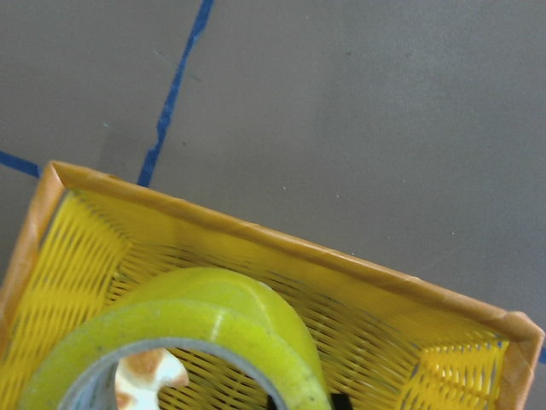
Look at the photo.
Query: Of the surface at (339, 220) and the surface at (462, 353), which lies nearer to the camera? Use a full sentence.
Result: The nearer to the camera, of the surface at (339, 220) and the surface at (462, 353), is the surface at (462, 353).
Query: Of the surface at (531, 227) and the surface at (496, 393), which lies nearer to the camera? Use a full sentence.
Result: The nearer to the camera, of the surface at (531, 227) and the surface at (496, 393), is the surface at (496, 393).
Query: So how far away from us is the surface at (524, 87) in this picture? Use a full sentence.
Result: The surface at (524, 87) has a depth from the camera of 0.267 m.
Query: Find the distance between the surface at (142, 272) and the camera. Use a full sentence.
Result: The image puts the surface at (142, 272) at a depth of 0.285 m.
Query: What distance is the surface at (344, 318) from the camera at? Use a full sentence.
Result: The distance between the lens and the surface at (344, 318) is 0.261 m.
